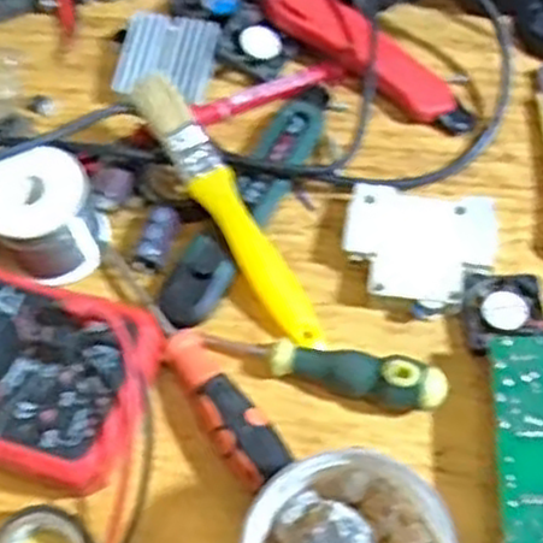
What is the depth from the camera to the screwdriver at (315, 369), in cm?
44.1
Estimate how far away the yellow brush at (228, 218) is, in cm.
47.0
